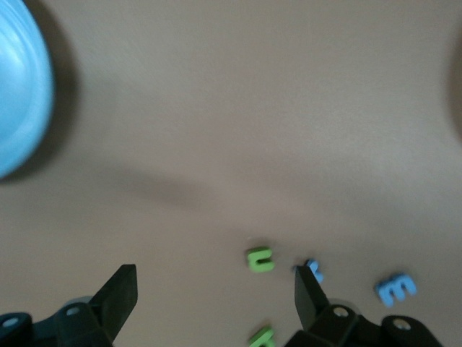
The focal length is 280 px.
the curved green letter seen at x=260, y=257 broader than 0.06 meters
Nope
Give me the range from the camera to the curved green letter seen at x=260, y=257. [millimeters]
290 millimeters or so.
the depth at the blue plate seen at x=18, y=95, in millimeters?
It's 251 millimeters away.
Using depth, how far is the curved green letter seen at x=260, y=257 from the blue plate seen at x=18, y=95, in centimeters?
Around 28 centimeters, point to point.
